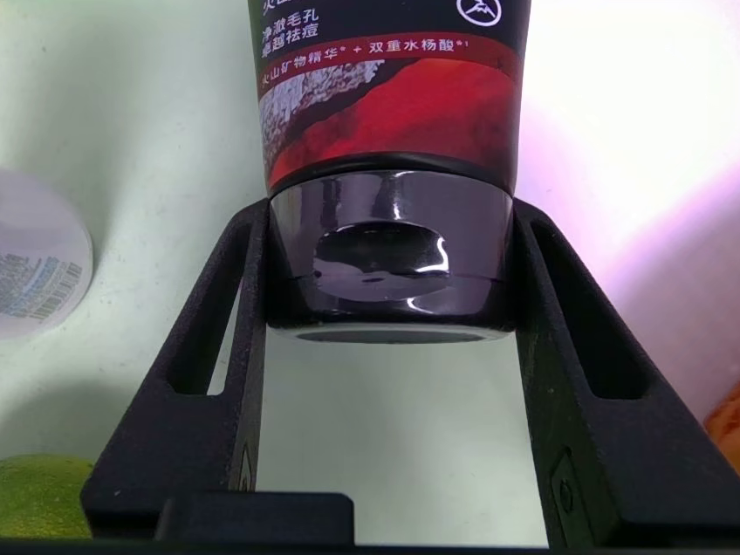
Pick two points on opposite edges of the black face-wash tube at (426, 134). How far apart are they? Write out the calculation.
Physical span ≈ 5.1 cm
Edge pixels: (263, 134), (517, 134)
Apparent span = 517 - 263 = 254 px
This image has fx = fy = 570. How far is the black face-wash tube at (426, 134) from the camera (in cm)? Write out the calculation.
Distance from the camera = focal length · physical span / apparent span = 570 · 5.1 / 254 = 11.4 cm
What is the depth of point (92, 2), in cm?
20.6
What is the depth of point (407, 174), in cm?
10.0
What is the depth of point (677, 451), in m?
0.074
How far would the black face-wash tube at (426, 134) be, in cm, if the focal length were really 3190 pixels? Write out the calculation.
Distance from the camera = focal length · physical span / apparent span = 3190 · 5.1 / 254 = 64.1 cm
